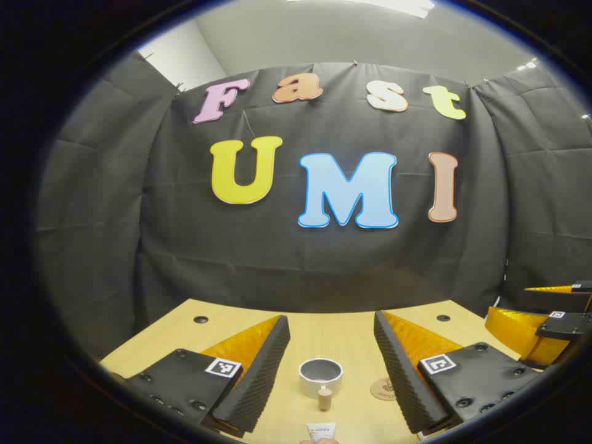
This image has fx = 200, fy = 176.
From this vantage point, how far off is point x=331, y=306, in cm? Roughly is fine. 57 cm
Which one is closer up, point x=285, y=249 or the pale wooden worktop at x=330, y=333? the pale wooden worktop at x=330, y=333
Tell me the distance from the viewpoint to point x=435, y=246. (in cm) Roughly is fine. 53 cm
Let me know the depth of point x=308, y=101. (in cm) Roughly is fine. 57 cm
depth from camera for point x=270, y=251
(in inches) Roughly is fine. 24 in
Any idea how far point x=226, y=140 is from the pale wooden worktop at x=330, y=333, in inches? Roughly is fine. 29 in
